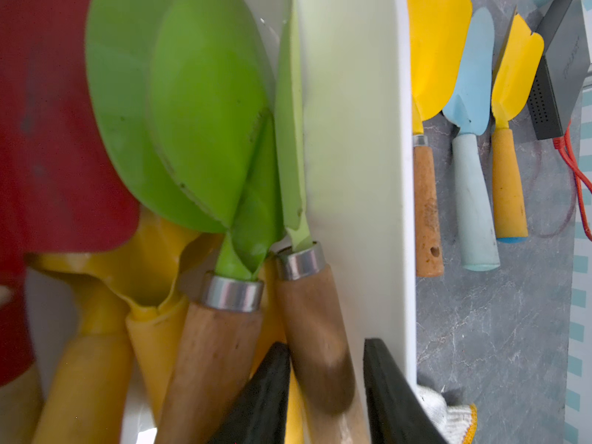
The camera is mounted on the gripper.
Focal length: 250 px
Suppose a haze effect is added that grows stronger toward the bottom of the picture; which of the yellow shovel at (522,48) or the red shovel at (49,199) looks hazier? the red shovel
If a cord tied at the lens exactly reached the yellow shovel at (522,48), would it be too short for the wooden handle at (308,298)? no
Would moving the wooden handle leftward in the camera view bring it horizontally closer to the yellow shovel at (522,48)? no
Suppose a laser rangefinder on the camera measures both. Which reflection returns sooner, the red shovel at (49,199) or the yellow shovel at (522,48)? the red shovel
To drop the red shovel at (49,199) out of the shot soonest, which way should the camera pan, left or right? right
To centre the red shovel at (49,199) in the frame, would a right or left pan of the camera help? left
